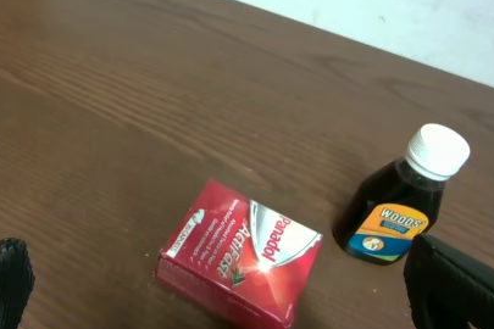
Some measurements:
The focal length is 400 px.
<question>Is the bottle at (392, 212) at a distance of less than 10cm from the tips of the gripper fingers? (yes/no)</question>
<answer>No.</answer>
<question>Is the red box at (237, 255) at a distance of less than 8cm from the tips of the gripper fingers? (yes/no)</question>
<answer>No.</answer>
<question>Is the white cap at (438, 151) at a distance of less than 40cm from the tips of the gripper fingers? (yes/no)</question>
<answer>Yes.</answer>
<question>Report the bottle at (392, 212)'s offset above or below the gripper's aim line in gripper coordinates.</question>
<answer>9.8cm down.</answer>
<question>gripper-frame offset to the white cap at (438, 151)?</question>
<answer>13.5cm to the right / 4.7cm down / 12.8cm forward.</answer>
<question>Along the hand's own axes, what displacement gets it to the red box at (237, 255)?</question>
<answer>1.8cm to the right / 10.9cm down / 10.9cm forward.</answer>
